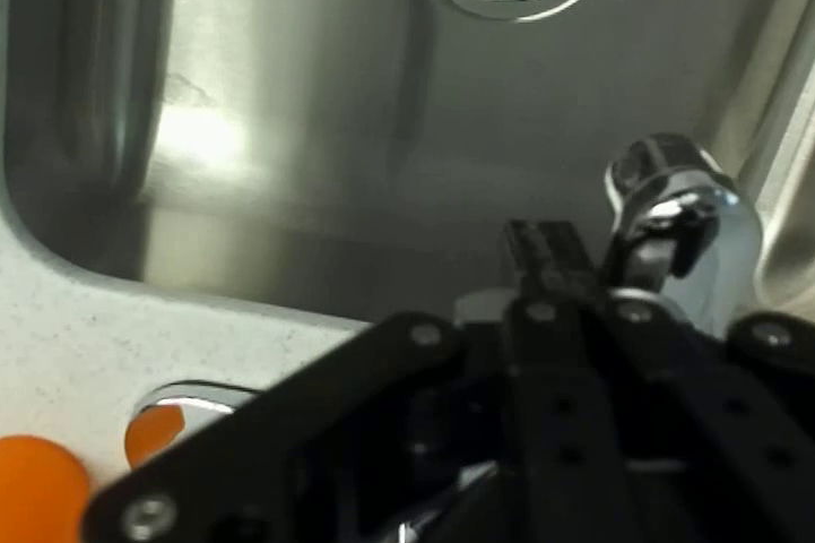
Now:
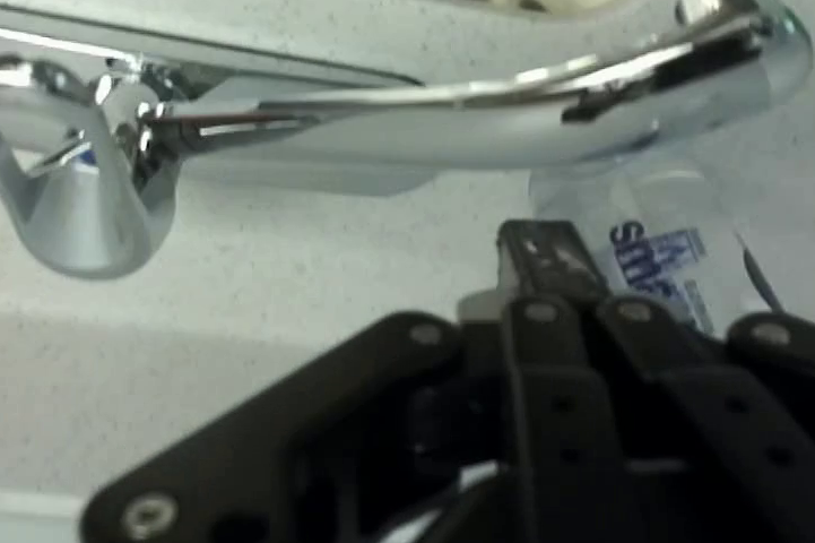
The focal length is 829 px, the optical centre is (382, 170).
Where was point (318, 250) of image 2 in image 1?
out of view
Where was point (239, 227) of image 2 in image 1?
out of view
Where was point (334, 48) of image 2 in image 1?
hidden
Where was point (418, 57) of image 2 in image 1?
hidden
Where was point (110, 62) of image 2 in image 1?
hidden
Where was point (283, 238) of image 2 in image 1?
out of view
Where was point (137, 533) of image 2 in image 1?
on the gripper
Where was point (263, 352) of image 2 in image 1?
out of view
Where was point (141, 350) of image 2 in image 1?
out of view
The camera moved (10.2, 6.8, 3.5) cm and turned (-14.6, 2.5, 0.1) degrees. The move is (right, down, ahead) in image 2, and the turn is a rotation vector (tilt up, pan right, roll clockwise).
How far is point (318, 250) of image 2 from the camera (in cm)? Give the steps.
Match in image 1: out of view, so can't triangulate
Depth by eye ≈ 40.1 cm
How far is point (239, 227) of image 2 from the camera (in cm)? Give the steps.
Match in image 1: out of view, so can't triangulate
Depth by eye ≈ 38.9 cm
